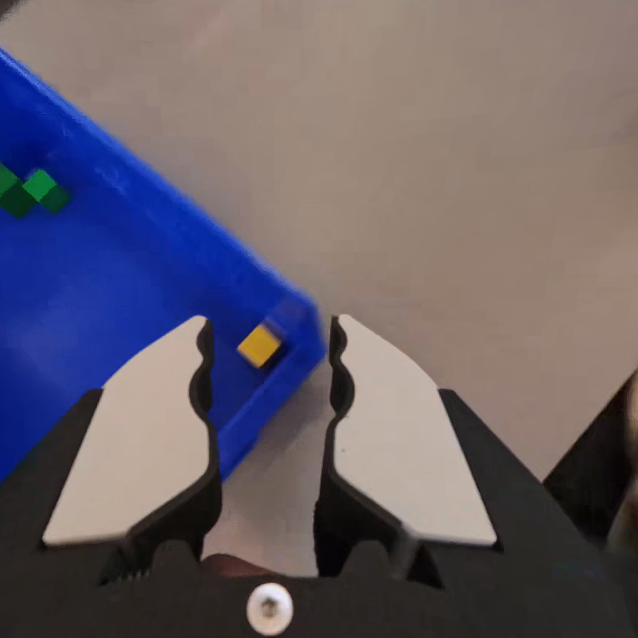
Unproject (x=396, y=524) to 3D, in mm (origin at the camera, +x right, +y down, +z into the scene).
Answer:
(13, 35, 62)

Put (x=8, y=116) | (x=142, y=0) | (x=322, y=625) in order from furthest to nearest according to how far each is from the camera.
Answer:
(x=142, y=0), (x=8, y=116), (x=322, y=625)

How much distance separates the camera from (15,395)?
0.808ft

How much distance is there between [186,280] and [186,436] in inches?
8.49

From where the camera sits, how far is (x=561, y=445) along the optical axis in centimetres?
25.2

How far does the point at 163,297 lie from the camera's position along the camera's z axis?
26.8 cm

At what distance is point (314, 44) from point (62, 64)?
8.60 inches

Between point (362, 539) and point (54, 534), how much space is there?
53mm

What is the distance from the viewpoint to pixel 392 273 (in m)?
0.28

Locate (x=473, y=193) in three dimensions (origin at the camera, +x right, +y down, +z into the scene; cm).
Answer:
(10.9, -8.9, 29.7)

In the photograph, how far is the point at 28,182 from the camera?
0.26 metres

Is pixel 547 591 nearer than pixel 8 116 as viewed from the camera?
Yes

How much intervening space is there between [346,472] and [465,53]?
365mm

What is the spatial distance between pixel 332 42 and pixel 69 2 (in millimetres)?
244

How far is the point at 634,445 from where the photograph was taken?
1.210ft

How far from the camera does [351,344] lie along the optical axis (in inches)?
4.32

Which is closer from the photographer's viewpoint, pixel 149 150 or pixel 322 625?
pixel 322 625

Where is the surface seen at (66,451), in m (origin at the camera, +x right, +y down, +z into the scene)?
(-0.051, 0.027, 0.068)

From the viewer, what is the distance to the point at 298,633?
4.4cm

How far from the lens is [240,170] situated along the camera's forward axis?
299mm

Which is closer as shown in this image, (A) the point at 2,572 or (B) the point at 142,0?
(A) the point at 2,572

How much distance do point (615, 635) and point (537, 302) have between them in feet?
0.83

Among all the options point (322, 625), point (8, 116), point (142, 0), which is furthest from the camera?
point (142, 0)
